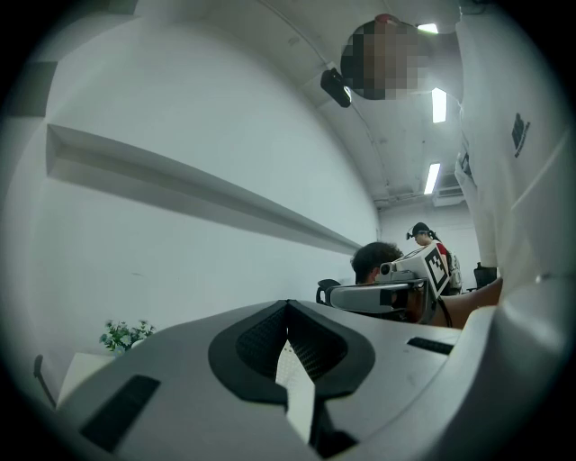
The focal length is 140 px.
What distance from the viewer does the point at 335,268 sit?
5.142ft

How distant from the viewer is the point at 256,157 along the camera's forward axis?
2.242 feet

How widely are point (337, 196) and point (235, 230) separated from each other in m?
1.21

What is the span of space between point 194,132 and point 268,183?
17.26 inches

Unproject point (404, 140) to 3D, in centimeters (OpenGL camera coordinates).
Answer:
(227.4, 182.4, -194.5)

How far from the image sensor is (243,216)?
760 millimetres

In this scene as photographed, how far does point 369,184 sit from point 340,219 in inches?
110.35

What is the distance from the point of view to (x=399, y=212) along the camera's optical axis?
4.00 m

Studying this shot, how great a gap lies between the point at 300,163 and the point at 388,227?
4.55 meters

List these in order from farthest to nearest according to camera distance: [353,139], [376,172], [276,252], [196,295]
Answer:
[376,172] > [353,139] > [276,252] > [196,295]

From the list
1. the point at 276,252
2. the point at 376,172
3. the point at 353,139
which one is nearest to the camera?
the point at 276,252

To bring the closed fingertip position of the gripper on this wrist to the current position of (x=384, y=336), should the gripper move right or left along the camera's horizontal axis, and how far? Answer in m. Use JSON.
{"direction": "right", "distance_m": 0.037}

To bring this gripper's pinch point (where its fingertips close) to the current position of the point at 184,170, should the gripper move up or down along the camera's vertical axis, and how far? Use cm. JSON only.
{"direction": "up", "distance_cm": 30.4}

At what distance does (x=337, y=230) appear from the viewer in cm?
136.9

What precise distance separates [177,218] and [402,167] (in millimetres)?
4156

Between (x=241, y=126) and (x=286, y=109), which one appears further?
(x=286, y=109)

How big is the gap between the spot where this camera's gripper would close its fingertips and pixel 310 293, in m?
1.17

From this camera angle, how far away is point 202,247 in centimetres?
57.7

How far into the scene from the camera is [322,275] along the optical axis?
52.40 inches

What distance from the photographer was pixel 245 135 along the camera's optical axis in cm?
63.3

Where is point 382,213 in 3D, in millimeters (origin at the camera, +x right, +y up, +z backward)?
(3290, 636, -4324)

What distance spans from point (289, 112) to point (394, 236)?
4.73 metres

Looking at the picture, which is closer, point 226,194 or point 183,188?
point 183,188

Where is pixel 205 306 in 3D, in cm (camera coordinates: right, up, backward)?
(-40.9, -36.0, -53.9)

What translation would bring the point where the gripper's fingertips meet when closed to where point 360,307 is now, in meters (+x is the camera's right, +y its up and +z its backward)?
(0.075, -0.038, -0.030)

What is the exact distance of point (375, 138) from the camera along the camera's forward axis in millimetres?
2082

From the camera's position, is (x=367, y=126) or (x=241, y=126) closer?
(x=241, y=126)
